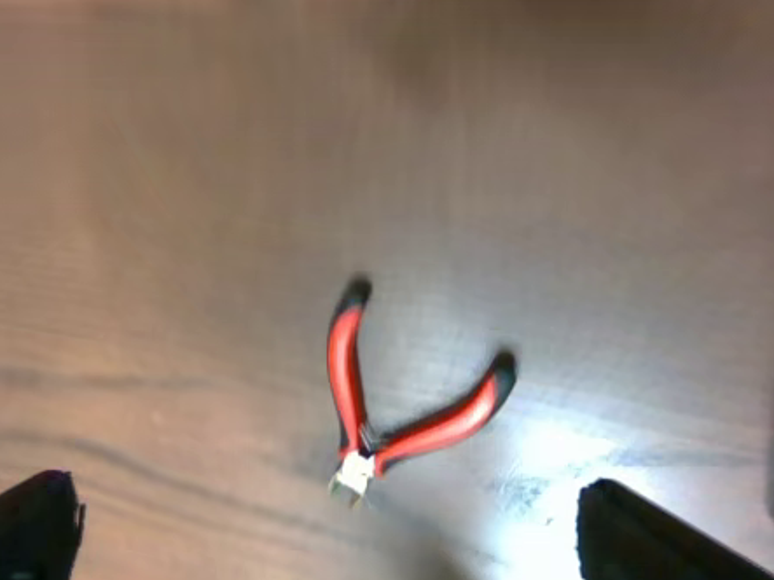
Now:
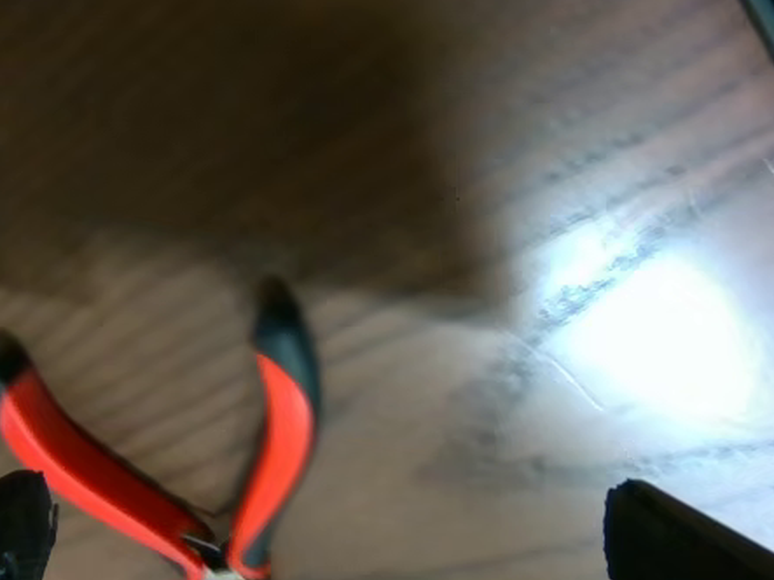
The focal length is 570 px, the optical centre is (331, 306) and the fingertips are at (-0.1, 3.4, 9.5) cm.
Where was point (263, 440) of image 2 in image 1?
[443, 417]
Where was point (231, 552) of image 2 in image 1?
[375, 455]
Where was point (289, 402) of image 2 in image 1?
[476, 408]
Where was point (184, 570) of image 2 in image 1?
[343, 447]
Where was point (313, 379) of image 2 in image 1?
[497, 406]
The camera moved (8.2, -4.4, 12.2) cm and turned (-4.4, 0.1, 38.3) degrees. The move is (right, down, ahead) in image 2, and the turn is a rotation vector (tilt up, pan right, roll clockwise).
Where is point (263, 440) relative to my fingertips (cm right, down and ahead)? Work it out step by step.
In image 1: (443, 417)
Lens distortion: small
Corrected for the turn = (443, 417) rotated by (4.4, -0.1, -38.3) degrees = (472, 283)
Disparity in x = 472 - 263 = 209 px
Pixels from centre = 472 - 331 = 141 px
Depth = (focal length × move right - pixels from centre × move ahead) / disparity = (570 × 8.2 - 141 × 12.2) / 209 = (4674 - 1720.2) / 209 = 2953.8 / 209 = 14.1 cm
Right of the camera = (x - centre x) × depth / focal length = (263 - 331) × 14.1 / 570 = -1.7 cm
Down from the camera = (y - centre y) × depth / focal length = (440 - 306) × 14.1 / 570 = 3.3 cm
Offset = (right, down, depth) - fingertips = (-1.7, 3.3, 14.1) - (-0.1, 3.4, 9.5) = (-1.6, -0.1, 4.6) cm
Is that point where the fingertips would close? no
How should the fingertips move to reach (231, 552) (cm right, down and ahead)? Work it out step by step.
In image 1: (375, 455)
Lens distortion: small
Corrected for the turn = (375, 455) rotated by (4.4, -0.1, -38.3) degrees = (441, 354)
Disparity in x = 441 - 231 = 210 px
Pixels from centre = 441 - 331 = 110 px
Depth = (focal length × move right - pixels from centre × move ahead) / disparity = (570 × 8.2 - 110 × 12.2) / 210 = (4674 - 1342) / 210 = 3332 / 210 = 15.9 cm
Right of the camera = (x - centre x) × depth / focal length = (231 - 331) × 15.9 / 570 = -2.8 cm
Down from the camera = (y - centre y) × depth / focal length = (552 - 306) × 15.9 / 570 = 6.9 cm
Offset = (right, down, depth) - fingertips = (-2.8, 6.9, 15.9) - (-0.1, 3.4, 9.5) = (-2.7, 3.5, 6.4) cm
Is that point where the fingertips would close? no
